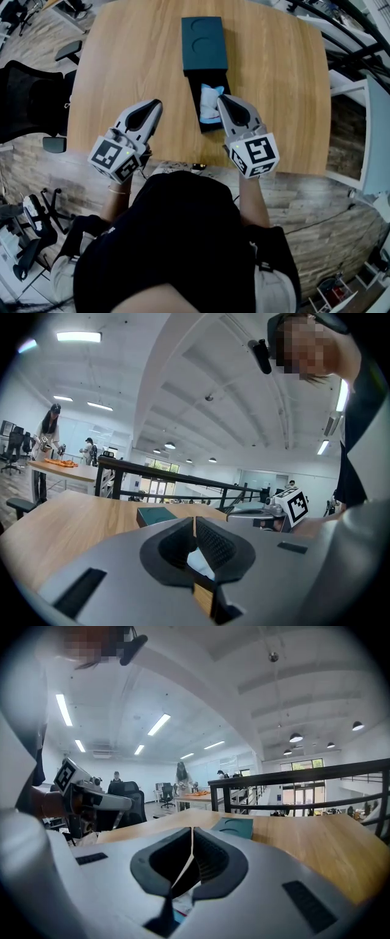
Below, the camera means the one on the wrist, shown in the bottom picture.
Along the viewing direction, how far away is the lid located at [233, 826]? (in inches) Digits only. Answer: 13.9
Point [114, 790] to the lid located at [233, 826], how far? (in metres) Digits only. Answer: 1.165
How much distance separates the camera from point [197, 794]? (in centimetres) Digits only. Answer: 187.2
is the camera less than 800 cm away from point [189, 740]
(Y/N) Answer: Y.
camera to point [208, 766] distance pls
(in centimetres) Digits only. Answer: 586.9
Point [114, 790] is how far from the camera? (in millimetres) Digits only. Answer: 875
